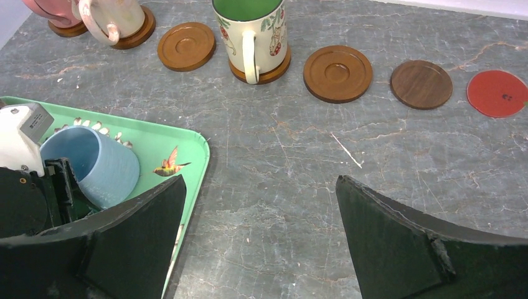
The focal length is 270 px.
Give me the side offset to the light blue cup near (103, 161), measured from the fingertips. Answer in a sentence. It's 20.2cm left.
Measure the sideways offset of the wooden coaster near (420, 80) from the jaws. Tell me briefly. Probably 24.8cm right.
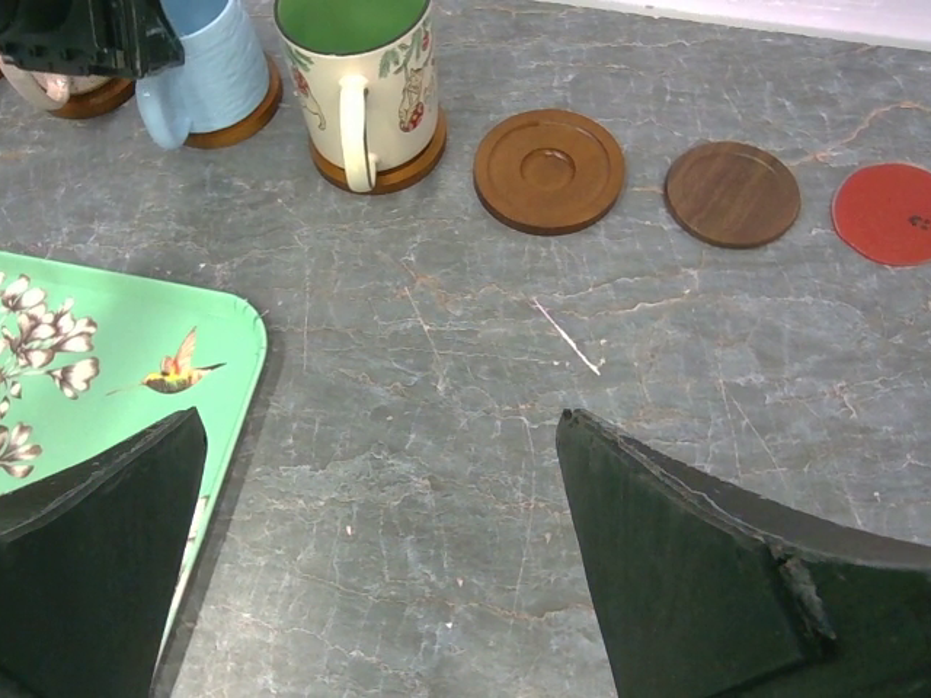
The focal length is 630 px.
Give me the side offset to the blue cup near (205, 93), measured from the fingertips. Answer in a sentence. It's 13.5cm left.
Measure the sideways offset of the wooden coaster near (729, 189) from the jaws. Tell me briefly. Probably 24.5cm right.
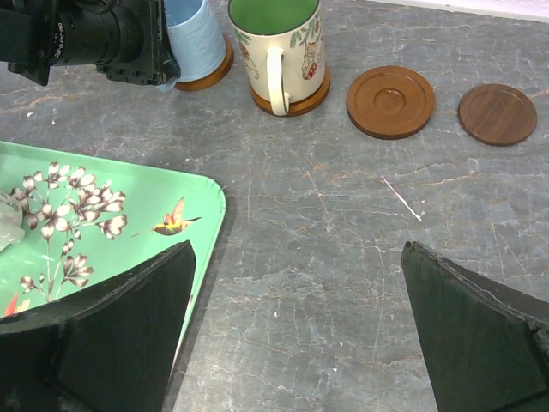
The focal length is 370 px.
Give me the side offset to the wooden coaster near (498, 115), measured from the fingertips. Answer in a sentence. It's 24.0cm right.
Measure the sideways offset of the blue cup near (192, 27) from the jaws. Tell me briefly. Probably 13.1cm left.
